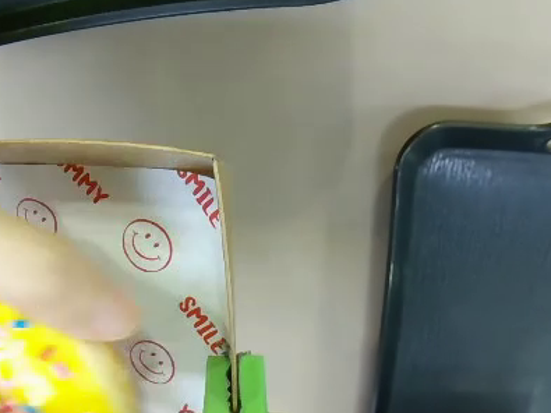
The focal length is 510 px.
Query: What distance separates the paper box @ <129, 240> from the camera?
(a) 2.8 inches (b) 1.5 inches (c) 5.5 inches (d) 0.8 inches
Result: (c)
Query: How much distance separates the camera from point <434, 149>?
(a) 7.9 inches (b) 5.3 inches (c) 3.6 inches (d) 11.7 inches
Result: (d)
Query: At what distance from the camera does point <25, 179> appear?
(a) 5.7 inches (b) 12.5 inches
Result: (a)
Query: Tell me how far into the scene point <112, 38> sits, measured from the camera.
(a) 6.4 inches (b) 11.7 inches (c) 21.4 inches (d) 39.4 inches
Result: (b)
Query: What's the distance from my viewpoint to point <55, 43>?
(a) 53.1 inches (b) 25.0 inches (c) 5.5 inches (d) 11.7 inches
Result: (d)
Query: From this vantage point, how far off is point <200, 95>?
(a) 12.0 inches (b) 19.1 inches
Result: (a)
